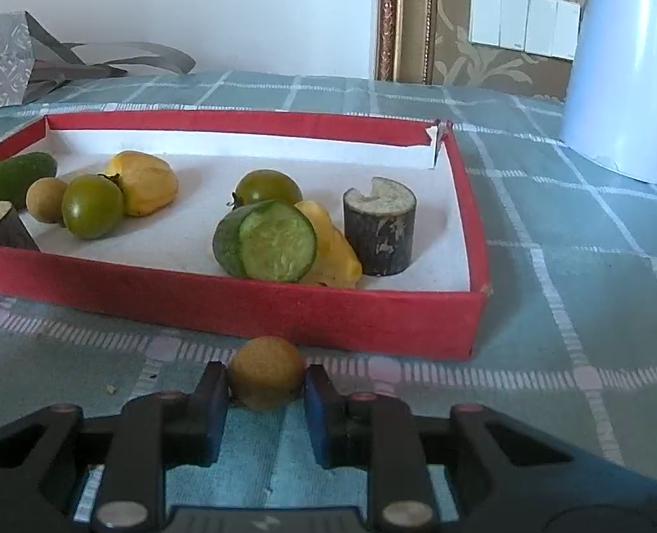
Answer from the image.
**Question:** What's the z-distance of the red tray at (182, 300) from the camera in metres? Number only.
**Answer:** 0.181

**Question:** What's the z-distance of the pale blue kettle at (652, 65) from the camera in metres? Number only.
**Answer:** 0.349

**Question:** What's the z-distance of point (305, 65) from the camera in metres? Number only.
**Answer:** 0.743

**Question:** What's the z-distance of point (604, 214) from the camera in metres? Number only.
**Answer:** 0.322

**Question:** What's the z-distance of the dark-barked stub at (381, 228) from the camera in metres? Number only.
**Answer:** 0.218

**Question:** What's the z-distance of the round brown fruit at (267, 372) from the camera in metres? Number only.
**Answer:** 0.138

